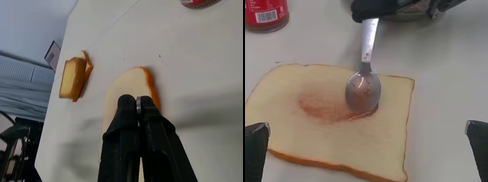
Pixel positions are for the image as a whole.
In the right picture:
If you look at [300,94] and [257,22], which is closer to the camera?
[300,94]

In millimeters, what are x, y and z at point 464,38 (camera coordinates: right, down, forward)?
(111, -59, 338)

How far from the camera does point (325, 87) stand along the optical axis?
24.7 cm

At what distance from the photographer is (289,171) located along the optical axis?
19.7cm

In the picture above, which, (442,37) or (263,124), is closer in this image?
(263,124)

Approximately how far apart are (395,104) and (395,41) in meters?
0.11

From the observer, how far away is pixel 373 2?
24.3 centimetres

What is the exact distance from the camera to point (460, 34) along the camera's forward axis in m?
0.34

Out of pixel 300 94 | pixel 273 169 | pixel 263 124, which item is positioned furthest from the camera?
pixel 300 94

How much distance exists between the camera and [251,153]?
83 mm

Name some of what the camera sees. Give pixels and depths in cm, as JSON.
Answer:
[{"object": "spoon", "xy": [363, 75], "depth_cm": 23.4}]

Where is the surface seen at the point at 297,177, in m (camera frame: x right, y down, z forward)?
(-0.047, 0.061, 0.194)

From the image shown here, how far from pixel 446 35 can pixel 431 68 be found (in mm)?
69

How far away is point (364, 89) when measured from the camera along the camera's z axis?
228mm

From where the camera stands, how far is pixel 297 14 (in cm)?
35.6

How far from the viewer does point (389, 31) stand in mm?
338

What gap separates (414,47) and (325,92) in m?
0.12

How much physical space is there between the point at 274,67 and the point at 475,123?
8.75 inches
